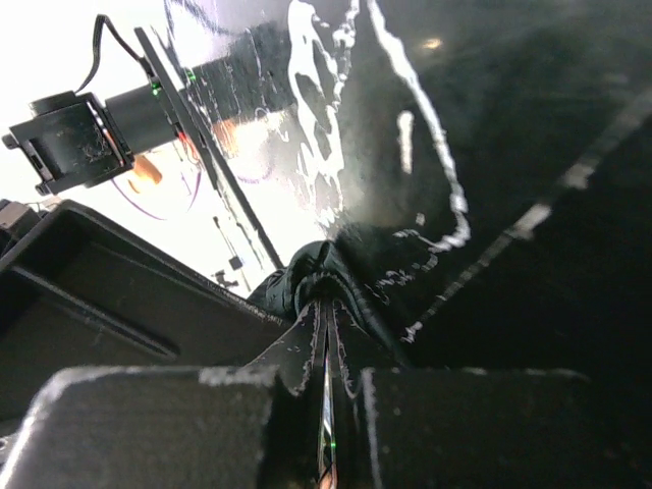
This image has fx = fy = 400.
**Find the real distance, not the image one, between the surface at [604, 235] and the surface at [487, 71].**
2.1cm

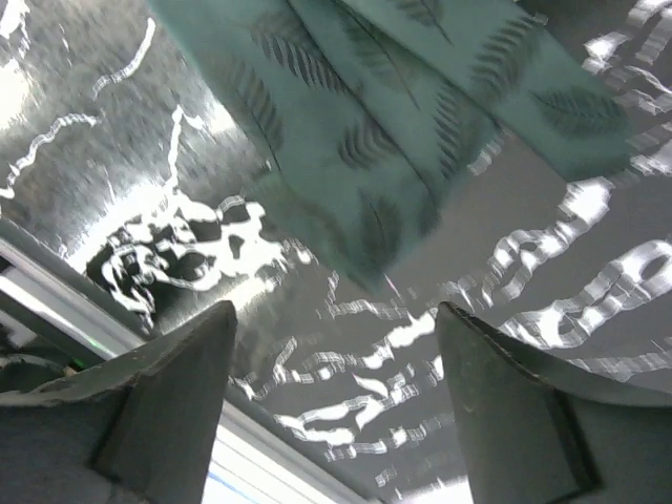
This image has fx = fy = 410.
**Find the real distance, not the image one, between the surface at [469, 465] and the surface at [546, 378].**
4.8cm

